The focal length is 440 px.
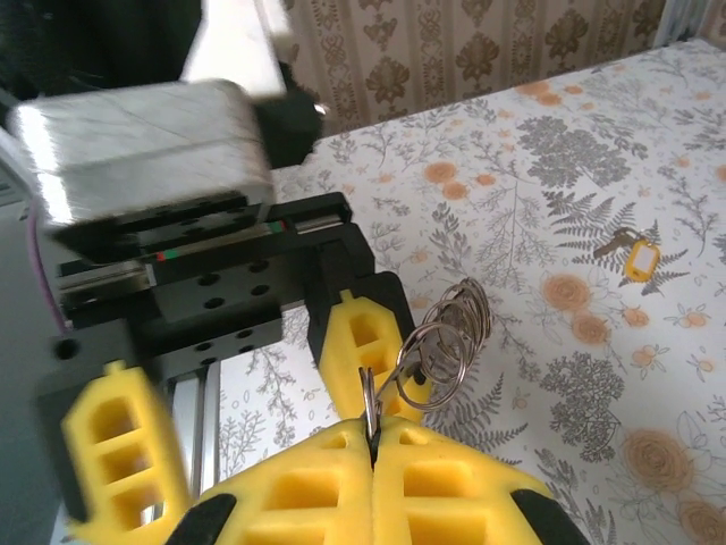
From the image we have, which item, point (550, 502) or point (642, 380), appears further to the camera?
point (642, 380)

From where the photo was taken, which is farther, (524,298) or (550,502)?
(524,298)

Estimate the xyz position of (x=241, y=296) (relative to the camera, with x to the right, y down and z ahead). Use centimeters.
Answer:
(-4.3, 0.8, 15.1)

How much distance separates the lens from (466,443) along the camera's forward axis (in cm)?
32.5

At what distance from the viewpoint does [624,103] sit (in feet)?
1.84

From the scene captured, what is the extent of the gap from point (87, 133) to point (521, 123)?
22.97 inches

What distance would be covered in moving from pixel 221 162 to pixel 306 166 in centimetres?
53.0

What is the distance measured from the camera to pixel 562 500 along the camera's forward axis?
291 millimetres

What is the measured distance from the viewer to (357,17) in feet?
1.97

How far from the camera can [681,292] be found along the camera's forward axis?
0.37 meters

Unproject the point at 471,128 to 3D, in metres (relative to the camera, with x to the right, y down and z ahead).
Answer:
(0.139, -0.189, 0.584)

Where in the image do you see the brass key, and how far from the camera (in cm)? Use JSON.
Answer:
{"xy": [616, 242], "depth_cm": 41.9}

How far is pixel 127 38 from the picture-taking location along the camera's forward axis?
129 mm

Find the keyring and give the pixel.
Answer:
[445, 341]

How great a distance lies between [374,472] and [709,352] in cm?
37.6

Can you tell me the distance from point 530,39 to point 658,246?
42.3cm

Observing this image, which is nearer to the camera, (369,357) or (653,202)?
(369,357)

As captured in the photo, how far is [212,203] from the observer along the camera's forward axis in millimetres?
85

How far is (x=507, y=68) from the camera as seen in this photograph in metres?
0.70
